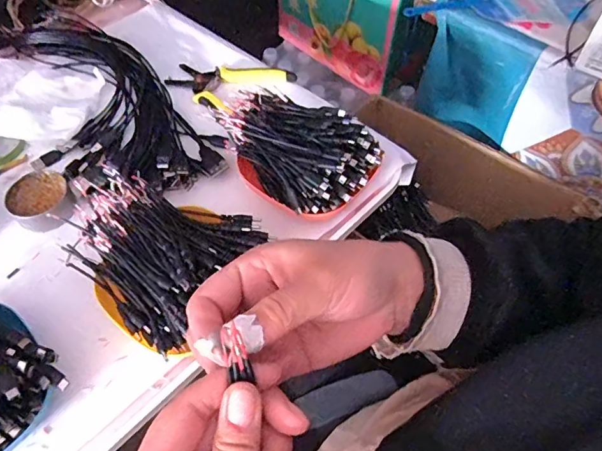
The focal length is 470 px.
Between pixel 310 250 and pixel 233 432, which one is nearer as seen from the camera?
pixel 233 432

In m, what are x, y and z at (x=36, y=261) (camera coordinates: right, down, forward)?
(-0.269, 0.037, 0.466)

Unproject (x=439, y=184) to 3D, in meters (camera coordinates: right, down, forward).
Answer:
(0.253, -0.076, 0.874)

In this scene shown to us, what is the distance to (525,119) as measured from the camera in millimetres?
708

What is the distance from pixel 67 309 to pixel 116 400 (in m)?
0.11

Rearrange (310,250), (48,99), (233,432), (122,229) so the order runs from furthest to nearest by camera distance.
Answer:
(48,99), (122,229), (310,250), (233,432)

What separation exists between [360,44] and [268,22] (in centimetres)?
28.8

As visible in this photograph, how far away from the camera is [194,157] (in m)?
0.53

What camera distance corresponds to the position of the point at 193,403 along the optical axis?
209 mm

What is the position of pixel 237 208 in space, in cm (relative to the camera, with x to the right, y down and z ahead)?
(-6.5, -1.7, 47.4)

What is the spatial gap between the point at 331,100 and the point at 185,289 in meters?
0.72

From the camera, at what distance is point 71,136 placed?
541 millimetres

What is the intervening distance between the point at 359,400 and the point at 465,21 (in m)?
0.53

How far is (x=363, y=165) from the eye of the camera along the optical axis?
48.2cm

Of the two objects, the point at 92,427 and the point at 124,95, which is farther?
the point at 124,95

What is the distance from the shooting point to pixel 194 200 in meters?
0.50

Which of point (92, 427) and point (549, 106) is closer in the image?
point (92, 427)

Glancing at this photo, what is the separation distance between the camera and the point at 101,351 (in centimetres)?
41.7

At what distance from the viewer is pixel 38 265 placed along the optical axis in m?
0.46

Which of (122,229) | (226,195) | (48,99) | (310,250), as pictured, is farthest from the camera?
(48,99)

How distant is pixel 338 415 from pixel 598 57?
0.52m

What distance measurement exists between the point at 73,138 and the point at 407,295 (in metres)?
0.44

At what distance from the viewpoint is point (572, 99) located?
631mm
